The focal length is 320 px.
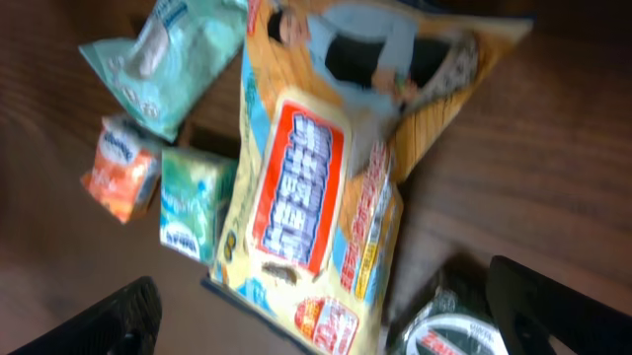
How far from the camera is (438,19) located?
0.123 metres

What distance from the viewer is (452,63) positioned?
11.7 centimetres

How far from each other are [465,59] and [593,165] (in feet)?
0.291

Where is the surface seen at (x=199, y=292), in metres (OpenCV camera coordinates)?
(-0.097, 0.100, 0.274)

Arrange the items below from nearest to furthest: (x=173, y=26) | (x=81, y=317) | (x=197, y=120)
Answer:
(x=81, y=317), (x=173, y=26), (x=197, y=120)

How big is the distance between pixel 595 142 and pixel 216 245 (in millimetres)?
219

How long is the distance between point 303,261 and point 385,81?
102mm

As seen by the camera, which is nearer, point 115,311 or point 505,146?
point 115,311

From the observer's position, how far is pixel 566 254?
0.159 meters

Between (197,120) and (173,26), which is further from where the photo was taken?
(197,120)

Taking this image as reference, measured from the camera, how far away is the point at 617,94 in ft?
0.455

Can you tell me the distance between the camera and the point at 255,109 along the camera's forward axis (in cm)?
16.4

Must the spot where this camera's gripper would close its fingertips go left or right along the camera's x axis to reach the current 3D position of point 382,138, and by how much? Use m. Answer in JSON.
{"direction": "right", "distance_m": 0.027}

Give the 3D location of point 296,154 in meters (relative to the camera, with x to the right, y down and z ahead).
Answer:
(-0.008, -0.011, 0.159)

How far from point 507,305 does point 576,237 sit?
107 mm

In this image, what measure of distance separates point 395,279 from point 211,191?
0.129 meters

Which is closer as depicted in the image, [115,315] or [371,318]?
[115,315]

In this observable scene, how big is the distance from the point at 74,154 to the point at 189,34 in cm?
21.3

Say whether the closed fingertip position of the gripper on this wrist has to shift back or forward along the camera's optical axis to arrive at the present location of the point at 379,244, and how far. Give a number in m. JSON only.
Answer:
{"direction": "forward", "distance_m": 0.046}

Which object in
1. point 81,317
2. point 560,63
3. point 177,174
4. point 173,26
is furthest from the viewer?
point 177,174

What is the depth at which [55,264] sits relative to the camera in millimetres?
363

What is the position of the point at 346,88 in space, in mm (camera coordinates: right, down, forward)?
(13, -35, 127)

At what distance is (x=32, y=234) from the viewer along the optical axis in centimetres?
37.1

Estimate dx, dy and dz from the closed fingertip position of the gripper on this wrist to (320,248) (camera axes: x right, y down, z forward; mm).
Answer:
(4, 3, 70)

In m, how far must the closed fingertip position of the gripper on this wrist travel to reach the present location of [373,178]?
0.054

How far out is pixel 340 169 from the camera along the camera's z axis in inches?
5.59

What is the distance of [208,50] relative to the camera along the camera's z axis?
0.636ft
